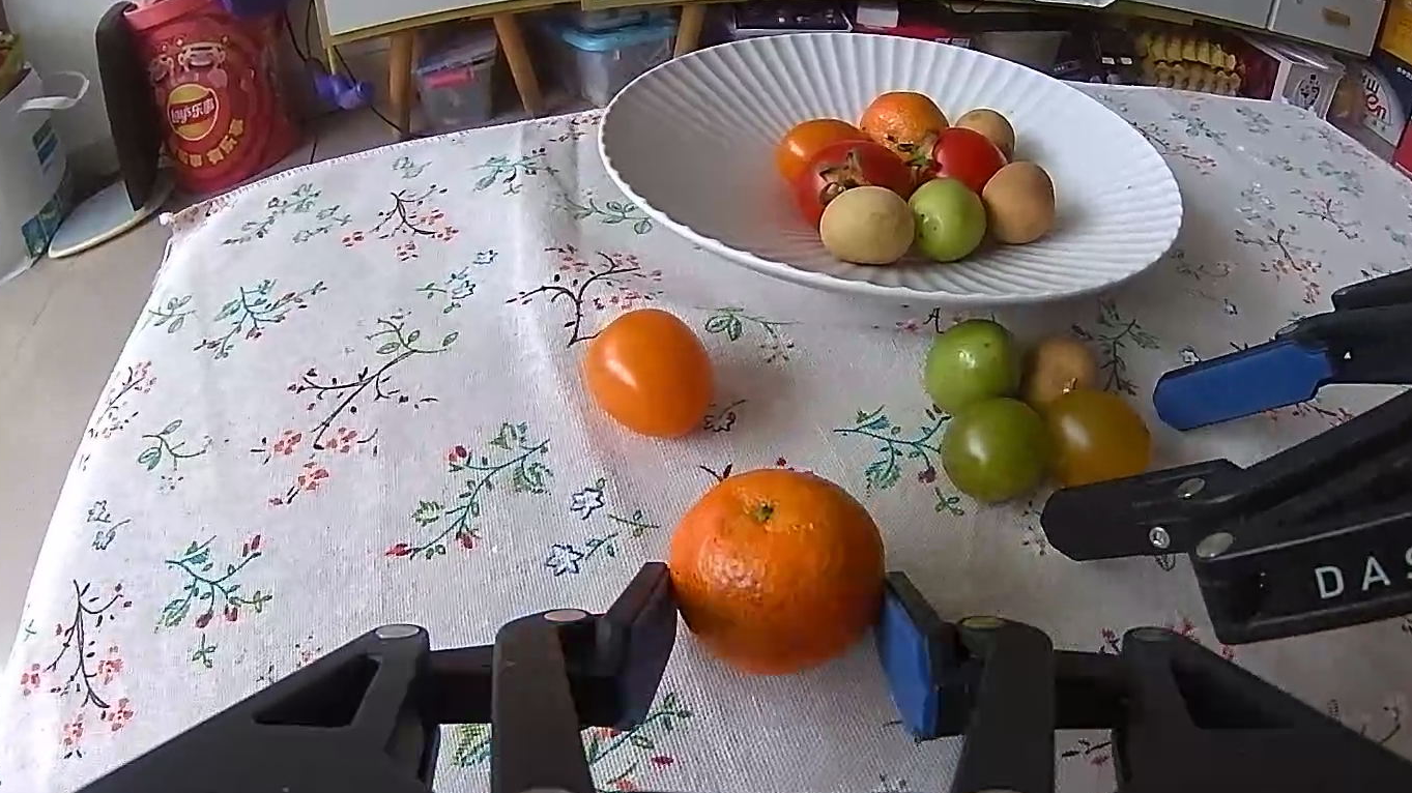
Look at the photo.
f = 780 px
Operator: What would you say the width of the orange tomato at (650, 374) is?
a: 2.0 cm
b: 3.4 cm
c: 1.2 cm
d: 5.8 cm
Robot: b: 3.4 cm
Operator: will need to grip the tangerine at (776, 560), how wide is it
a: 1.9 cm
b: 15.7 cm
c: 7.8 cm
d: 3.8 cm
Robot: d: 3.8 cm
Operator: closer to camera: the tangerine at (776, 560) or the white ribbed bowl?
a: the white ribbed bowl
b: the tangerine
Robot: b: the tangerine
